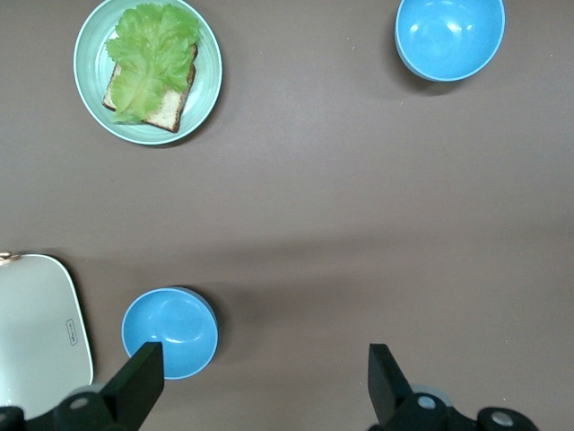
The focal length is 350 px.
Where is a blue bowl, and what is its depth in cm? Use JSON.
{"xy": [174, 316], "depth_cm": 52.7}
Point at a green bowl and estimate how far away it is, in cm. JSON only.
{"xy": [92, 63], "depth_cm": 47.9}
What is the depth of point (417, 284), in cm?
52.7
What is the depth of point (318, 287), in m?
0.530
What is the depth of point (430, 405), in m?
0.102
